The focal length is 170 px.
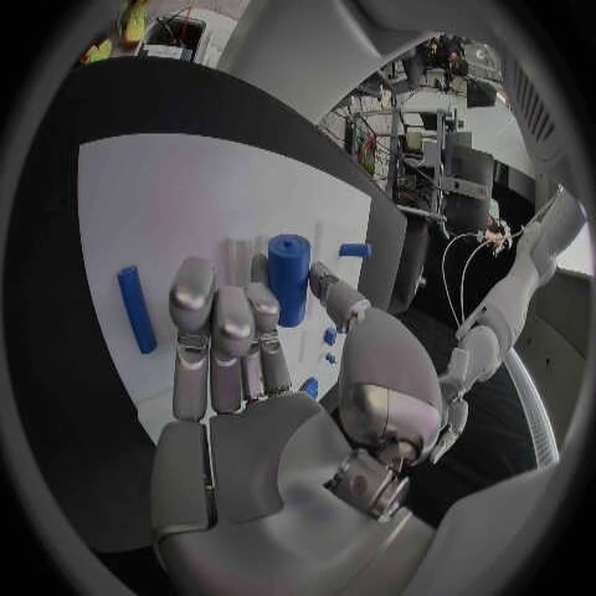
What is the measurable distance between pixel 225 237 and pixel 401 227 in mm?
617

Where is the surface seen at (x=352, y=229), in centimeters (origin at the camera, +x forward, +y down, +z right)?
(25.5, -8.9, 9.5)

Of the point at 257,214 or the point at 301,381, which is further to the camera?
the point at 301,381

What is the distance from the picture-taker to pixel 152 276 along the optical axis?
0.311 feet

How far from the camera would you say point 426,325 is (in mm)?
2226

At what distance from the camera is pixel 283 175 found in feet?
0.48

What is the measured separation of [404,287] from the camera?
1.28m

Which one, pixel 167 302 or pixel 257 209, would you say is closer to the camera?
pixel 167 302

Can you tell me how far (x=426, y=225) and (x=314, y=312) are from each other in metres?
1.42

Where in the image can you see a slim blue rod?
(138, 309)

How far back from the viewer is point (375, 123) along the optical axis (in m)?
1.47

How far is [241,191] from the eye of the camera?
12.6 cm

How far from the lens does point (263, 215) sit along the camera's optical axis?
0.15 m

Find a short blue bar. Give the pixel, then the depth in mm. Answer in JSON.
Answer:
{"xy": [356, 248], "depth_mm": 217}

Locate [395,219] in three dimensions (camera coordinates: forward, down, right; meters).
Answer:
(0.437, -0.193, 0.313)

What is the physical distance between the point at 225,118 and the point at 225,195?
0.177 feet

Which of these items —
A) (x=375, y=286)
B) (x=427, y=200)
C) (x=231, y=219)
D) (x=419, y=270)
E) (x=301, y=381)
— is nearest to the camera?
(x=231, y=219)

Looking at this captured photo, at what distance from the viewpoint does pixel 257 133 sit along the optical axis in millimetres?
120

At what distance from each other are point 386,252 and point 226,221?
0.46 metres

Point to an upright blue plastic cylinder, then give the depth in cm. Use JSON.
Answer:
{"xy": [288, 279], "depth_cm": 12.4}
